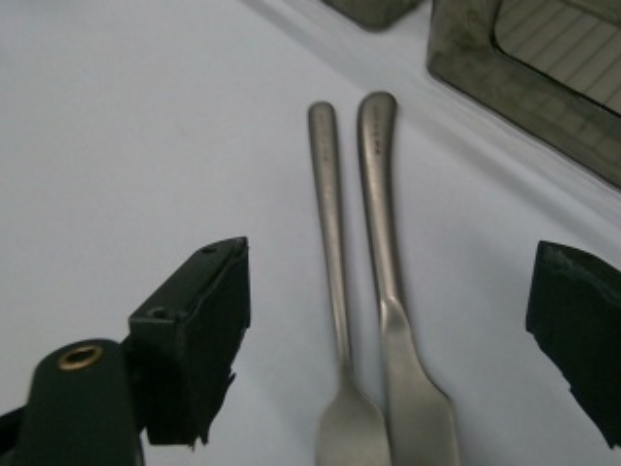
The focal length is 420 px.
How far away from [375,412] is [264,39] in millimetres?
196

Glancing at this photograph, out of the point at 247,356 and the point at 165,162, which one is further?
the point at 165,162

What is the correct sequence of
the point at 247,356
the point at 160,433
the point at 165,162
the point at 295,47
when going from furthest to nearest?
the point at 295,47 → the point at 165,162 → the point at 247,356 → the point at 160,433

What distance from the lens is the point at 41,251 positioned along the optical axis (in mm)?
187

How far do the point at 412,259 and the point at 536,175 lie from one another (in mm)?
66

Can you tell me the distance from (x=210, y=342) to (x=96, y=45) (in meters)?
0.236

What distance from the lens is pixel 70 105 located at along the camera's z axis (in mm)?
227

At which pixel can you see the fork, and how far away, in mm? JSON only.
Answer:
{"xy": [328, 224], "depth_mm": 171}

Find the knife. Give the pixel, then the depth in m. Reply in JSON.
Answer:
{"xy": [383, 224], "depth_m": 0.167}

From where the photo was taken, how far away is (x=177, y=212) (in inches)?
7.35

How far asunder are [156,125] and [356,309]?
0.135m

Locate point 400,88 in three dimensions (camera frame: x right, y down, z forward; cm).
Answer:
(4.4, -7.1, 20.3)

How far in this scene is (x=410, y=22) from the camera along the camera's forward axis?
8.85 inches

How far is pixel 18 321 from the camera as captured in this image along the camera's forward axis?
173mm

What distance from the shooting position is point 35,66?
0.806ft

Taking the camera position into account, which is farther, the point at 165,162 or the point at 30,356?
the point at 165,162

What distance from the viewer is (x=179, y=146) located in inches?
8.04

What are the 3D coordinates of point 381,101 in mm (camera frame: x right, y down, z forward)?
(33, -61, 194)

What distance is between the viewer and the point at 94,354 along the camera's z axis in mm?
66
